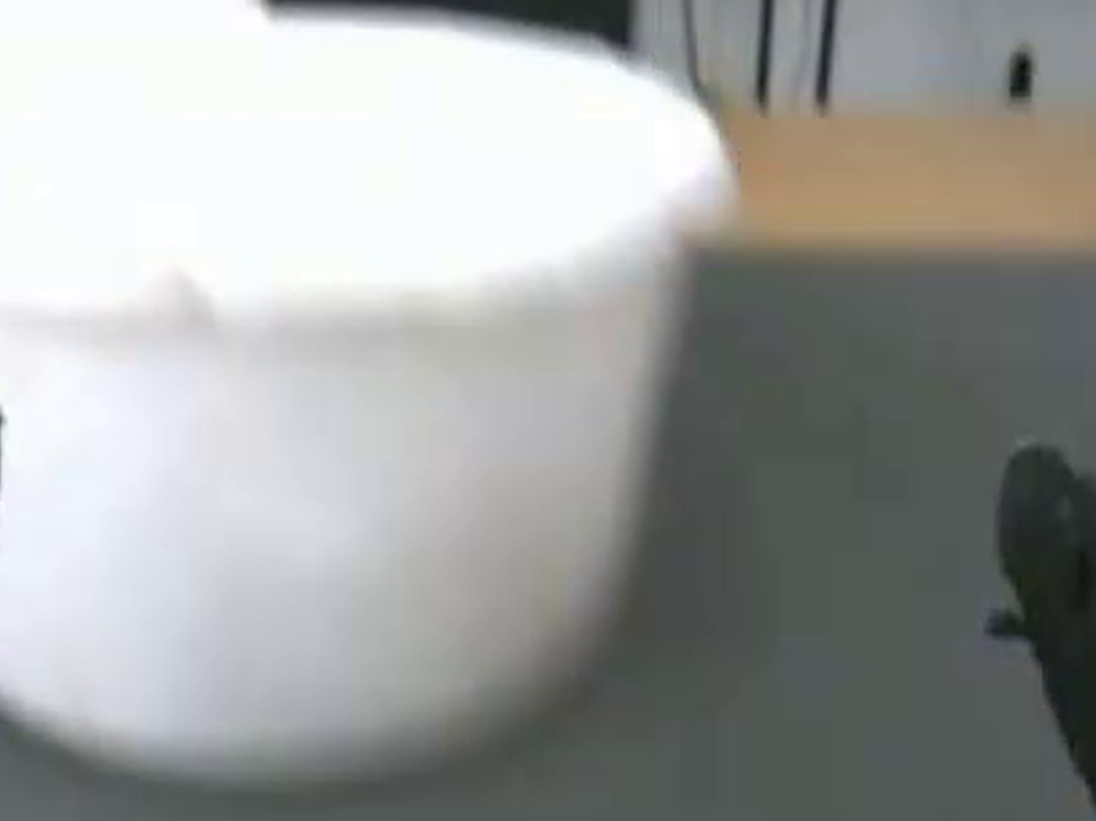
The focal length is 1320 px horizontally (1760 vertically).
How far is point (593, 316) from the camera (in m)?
0.271
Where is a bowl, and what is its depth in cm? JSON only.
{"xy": [262, 380], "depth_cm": 24.7}
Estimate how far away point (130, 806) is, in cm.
29.4
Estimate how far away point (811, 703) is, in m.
0.326
